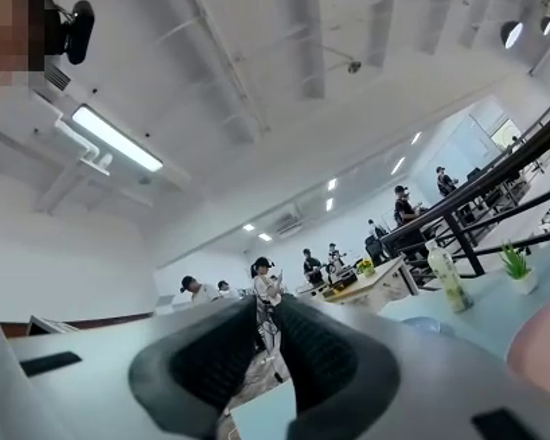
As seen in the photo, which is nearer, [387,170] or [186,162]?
[186,162]

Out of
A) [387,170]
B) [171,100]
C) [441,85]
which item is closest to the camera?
[171,100]

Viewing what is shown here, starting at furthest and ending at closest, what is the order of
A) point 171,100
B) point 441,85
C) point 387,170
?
point 387,170
point 441,85
point 171,100

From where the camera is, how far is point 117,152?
208.1 cm

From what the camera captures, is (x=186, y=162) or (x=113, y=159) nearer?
(x=113, y=159)

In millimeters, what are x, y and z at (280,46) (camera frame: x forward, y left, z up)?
(2080, -82, 2232)

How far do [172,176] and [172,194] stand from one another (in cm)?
51.6

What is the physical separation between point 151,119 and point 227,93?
3.427 feet

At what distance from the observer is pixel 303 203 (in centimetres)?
539.5

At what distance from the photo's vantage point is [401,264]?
1908 millimetres

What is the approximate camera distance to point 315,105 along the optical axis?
10.482ft

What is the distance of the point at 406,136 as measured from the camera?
110.17 inches

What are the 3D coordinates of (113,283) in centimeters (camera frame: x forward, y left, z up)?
(237.8, 225.8, -94.3)

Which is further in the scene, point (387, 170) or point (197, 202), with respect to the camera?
point (387, 170)

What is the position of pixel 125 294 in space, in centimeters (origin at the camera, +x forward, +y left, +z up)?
(249.4, 214.6, -112.0)

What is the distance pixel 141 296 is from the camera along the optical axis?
107.62 inches

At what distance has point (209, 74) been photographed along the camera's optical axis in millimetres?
1993

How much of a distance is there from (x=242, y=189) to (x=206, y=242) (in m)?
1.035

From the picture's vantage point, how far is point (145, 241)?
10.916ft

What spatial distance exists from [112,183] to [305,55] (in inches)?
132.30

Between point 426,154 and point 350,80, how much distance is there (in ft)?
12.194

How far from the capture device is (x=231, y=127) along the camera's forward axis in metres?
2.910

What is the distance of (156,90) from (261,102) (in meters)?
1.498
